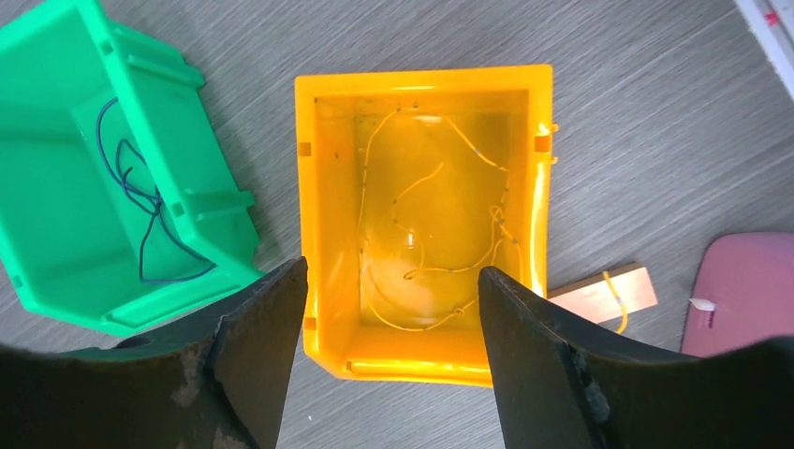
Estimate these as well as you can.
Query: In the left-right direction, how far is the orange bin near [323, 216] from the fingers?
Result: left by 37 millimetres
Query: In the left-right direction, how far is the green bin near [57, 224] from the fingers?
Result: left by 214 millimetres
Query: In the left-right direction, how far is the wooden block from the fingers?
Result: right by 127 millimetres
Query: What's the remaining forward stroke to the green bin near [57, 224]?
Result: 79 millimetres
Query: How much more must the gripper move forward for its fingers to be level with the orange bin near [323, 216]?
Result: 56 millimetres
